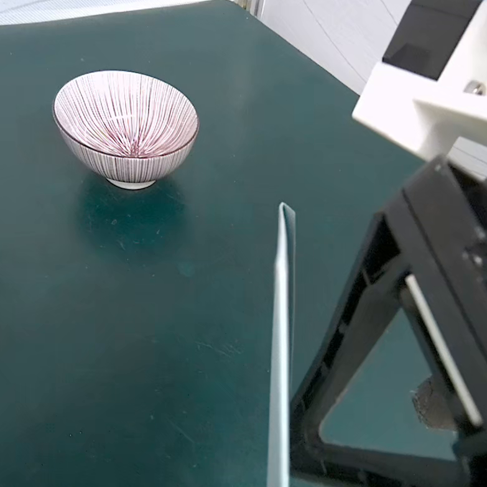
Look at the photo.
Query: Can I get the width of the bowl near (126,120)?
A. 0.11 m
B. 0.03 m
C. 0.06 m
Result: A
